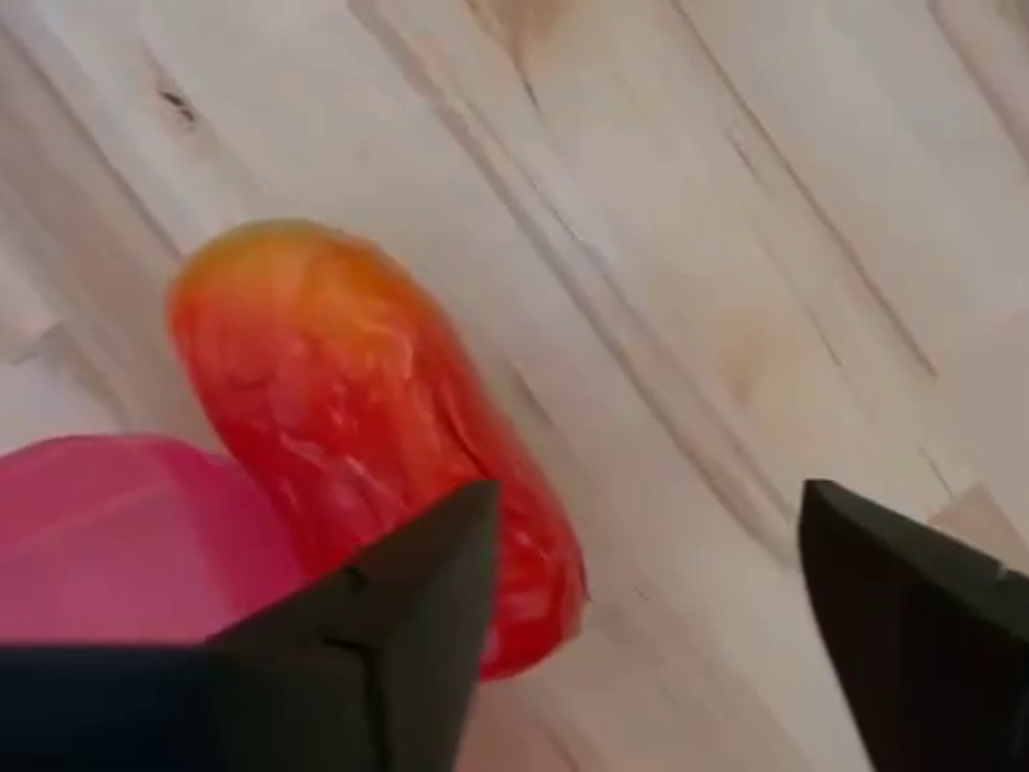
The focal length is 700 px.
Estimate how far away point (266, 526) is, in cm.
18.7
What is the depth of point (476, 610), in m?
0.091
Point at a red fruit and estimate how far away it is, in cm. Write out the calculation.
Pixel: (356, 421)
Opposite edges: (279, 510), (481, 386)
Apparent span = sqrt((481 - 279)^2 + (510 - 386)^2) = 237 px
Physical span: about 4.7 cm
Depth = focal length * physical span / apparent span = 700 * 4.7 / 237 = 13.9 cm
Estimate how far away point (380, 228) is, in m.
0.189
